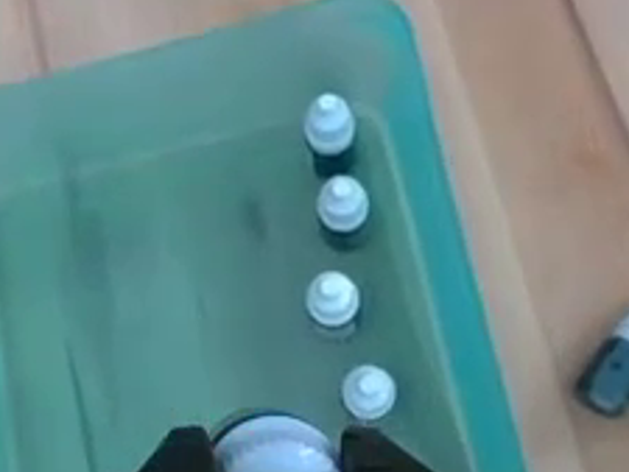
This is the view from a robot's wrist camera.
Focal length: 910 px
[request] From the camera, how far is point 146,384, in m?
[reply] Looks like 0.344 m.
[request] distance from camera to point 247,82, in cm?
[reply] 36.0 cm.
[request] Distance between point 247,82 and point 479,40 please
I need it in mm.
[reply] The distance is about 94 mm.
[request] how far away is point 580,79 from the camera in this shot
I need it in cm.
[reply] Point 580,79 sits about 37.1 cm away.
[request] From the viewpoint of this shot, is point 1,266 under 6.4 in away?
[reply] No
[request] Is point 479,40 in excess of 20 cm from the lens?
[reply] Yes
